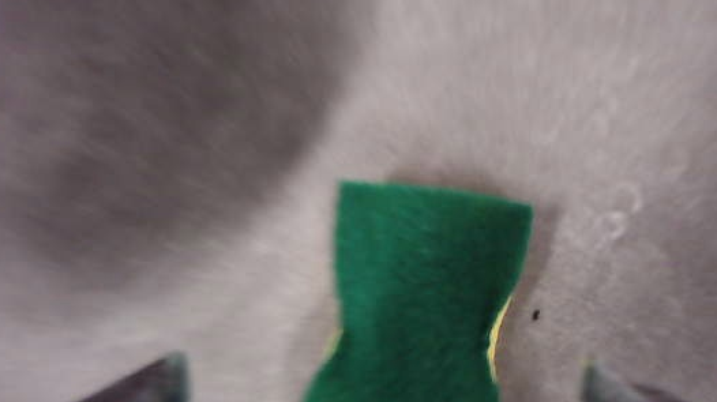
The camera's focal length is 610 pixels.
How far apart are the jaw tips and the sponge? A rough figure will do. Answer: 3 inches
